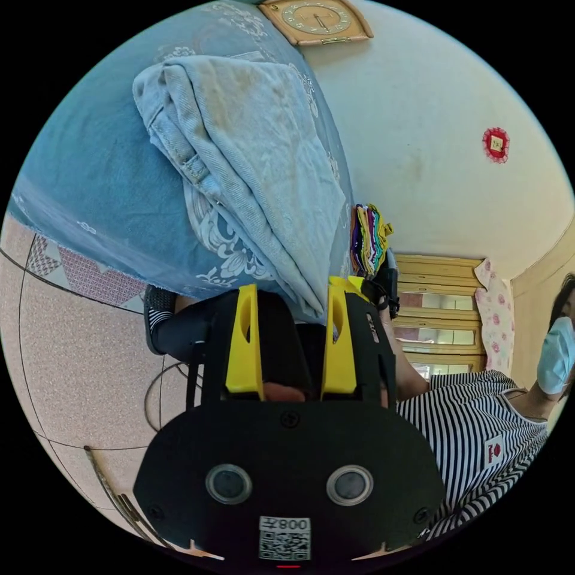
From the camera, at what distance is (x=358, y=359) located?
71mm

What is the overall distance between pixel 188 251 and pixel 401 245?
94.93 inches

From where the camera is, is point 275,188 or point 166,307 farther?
point 166,307

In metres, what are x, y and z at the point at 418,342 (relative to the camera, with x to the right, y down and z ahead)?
(1.681, 0.642, 1.778)

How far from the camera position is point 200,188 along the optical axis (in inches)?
5.17

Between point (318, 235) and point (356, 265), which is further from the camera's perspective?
point (356, 265)

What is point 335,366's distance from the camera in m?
0.069

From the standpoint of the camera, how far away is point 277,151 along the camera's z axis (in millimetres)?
174

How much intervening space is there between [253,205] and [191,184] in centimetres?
7.0

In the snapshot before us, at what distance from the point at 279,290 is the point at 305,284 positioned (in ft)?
0.239

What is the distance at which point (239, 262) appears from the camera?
0.803 feet

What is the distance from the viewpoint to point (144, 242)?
0.470 ft

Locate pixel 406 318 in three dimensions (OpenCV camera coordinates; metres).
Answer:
(1.538, 0.331, 1.910)

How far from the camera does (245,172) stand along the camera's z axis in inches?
5.28

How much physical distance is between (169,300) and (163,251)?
68.3 centimetres

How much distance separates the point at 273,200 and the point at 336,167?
2.949ft

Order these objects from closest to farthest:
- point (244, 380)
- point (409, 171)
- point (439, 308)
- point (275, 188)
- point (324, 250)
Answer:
1. point (244, 380)
2. point (275, 188)
3. point (324, 250)
4. point (409, 171)
5. point (439, 308)

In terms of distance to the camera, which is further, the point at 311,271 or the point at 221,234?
the point at 311,271

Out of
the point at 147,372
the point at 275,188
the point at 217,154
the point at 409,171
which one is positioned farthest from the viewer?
the point at 409,171

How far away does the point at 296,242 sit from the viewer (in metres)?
0.223

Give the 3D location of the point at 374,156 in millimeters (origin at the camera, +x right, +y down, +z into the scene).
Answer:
(634, -1035, 927)

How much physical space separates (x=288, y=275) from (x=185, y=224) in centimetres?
15.2

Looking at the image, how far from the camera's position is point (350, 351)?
0.074 meters
